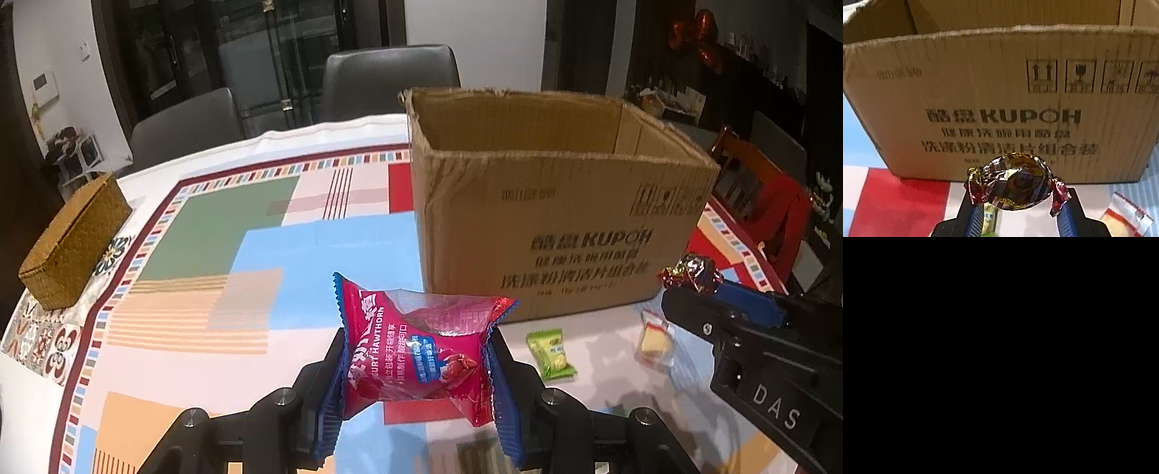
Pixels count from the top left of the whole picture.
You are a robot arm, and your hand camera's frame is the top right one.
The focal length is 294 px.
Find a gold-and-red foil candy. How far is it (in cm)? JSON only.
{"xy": [1016, 183], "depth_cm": 11.0}
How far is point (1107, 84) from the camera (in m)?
0.163
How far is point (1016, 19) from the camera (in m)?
0.290
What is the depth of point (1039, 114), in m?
0.185
